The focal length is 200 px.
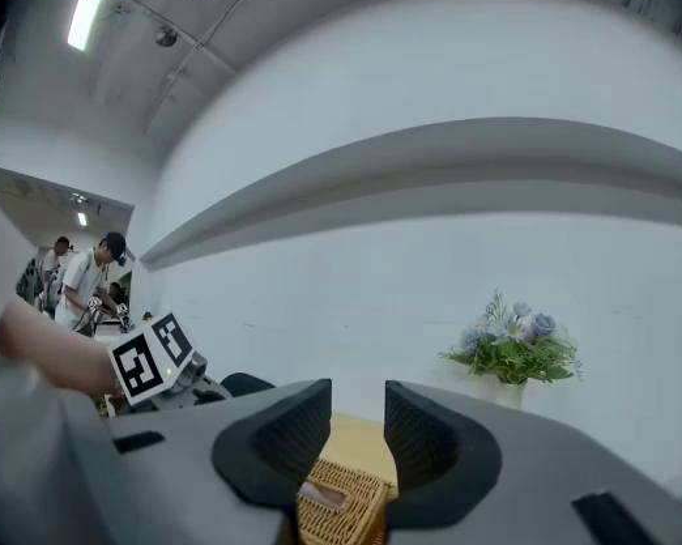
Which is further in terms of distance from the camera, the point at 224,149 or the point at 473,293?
the point at 224,149

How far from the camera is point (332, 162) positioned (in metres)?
0.53

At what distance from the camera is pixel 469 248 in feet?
1.40

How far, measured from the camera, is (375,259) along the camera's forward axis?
54.6 centimetres

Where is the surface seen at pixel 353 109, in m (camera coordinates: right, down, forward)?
(0.025, -0.458, 0.471)

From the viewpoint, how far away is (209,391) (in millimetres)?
205

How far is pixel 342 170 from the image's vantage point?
56.5 centimetres

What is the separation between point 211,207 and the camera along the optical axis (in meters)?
0.79

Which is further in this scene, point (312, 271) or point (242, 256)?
point (242, 256)

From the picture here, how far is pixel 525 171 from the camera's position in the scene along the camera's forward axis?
0.37 m

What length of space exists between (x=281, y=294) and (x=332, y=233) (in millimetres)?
287

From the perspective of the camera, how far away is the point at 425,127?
0.37 metres

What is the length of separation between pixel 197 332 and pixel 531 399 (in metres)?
1.48

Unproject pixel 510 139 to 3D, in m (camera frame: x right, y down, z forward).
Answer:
(0.387, -0.329, 0.323)

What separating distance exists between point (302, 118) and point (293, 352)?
0.79m

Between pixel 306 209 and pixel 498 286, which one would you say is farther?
pixel 306 209

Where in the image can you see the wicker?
(333, 498)

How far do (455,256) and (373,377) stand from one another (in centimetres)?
38.7
